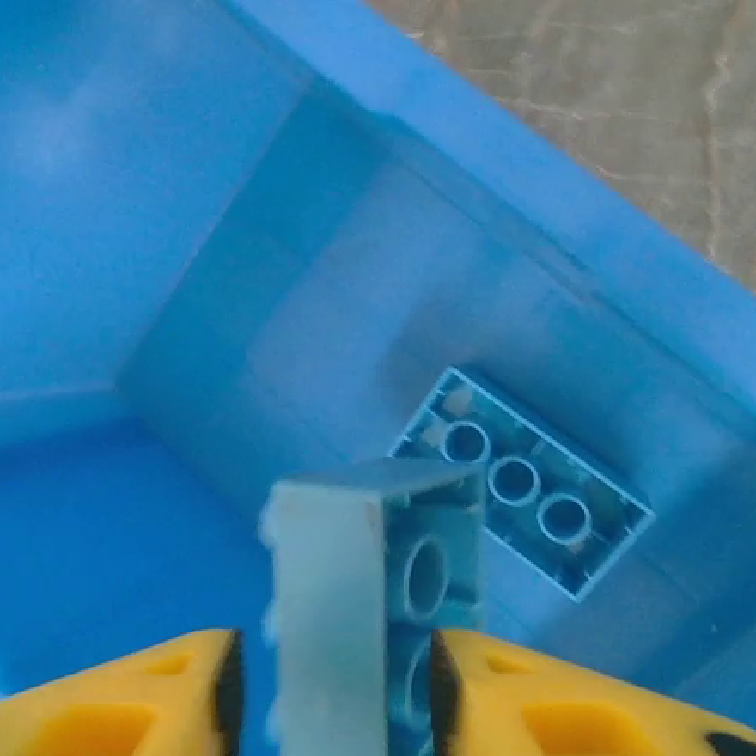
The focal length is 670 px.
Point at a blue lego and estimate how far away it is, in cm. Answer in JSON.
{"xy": [562, 514], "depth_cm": 18.0}
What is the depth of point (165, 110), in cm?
17.0
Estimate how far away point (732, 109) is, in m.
0.174
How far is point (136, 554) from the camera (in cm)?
19.2
